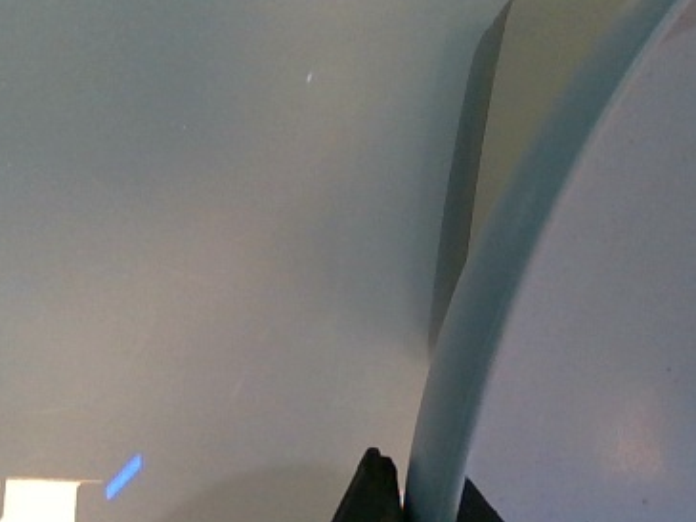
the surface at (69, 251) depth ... 313 millimeters
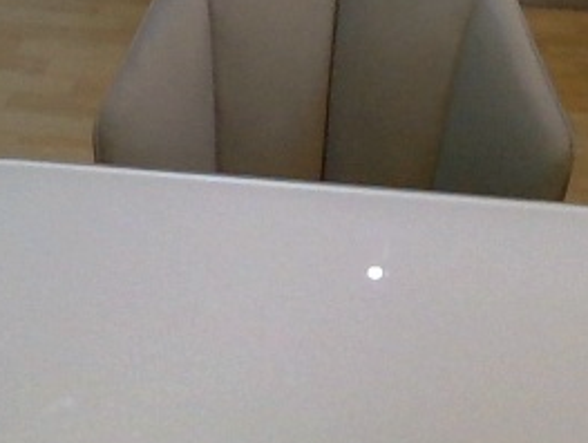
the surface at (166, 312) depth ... 535 millimeters
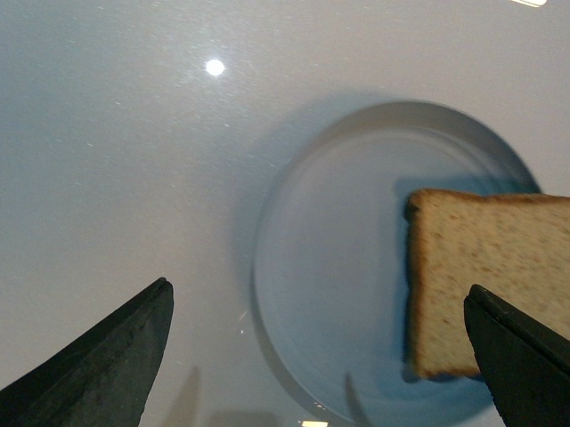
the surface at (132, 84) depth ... 220 millimeters
